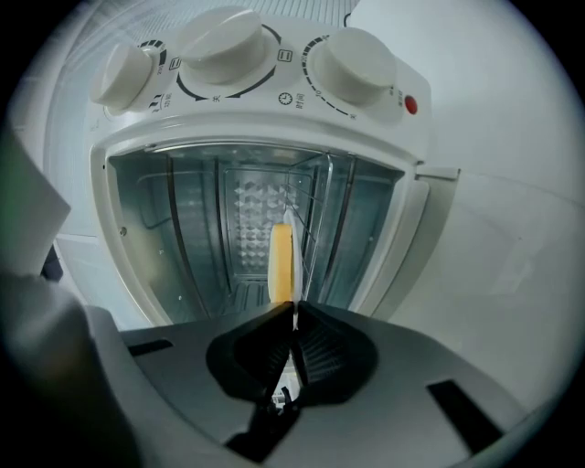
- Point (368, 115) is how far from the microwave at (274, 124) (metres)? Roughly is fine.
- Around 0.05 meters.
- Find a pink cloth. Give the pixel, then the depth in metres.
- Not found.
